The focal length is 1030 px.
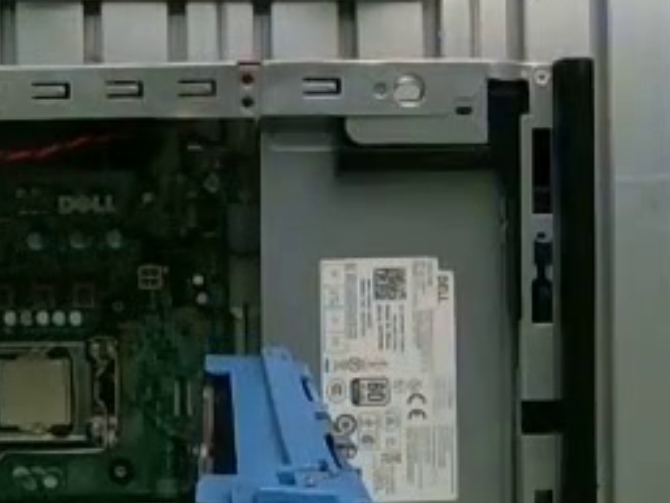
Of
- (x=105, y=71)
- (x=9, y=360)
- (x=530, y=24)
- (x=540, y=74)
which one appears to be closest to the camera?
(x=105, y=71)

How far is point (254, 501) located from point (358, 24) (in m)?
0.364

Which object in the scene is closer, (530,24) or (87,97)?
(87,97)

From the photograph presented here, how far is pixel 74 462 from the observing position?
46.2 cm

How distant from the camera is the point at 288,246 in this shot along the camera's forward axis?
327 millimetres

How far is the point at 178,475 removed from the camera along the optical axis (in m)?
0.470

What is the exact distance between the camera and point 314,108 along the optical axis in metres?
0.312

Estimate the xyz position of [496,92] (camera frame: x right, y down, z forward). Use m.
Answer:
(0.049, -0.049, 0.320)

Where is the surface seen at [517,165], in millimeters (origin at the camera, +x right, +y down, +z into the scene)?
(56, -27, 326)

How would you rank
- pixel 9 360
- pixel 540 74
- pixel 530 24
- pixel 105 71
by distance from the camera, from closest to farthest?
pixel 105 71, pixel 540 74, pixel 9 360, pixel 530 24

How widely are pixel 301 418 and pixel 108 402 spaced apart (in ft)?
0.941

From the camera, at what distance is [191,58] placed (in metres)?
0.471

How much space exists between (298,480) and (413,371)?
18.0 centimetres

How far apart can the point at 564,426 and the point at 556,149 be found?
0.278 ft

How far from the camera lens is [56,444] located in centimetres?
45.8

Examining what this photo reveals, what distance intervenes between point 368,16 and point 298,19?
0.033 m

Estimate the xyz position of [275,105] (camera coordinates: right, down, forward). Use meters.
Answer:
(-0.018, -0.044, 0.311)

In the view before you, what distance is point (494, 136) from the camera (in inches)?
12.76

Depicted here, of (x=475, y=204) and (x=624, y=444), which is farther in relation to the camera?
(x=624, y=444)

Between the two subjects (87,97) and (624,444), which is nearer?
(87,97)

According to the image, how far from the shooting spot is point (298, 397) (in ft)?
0.676

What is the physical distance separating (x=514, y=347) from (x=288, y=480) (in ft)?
0.606

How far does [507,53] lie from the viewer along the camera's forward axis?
0.491 metres
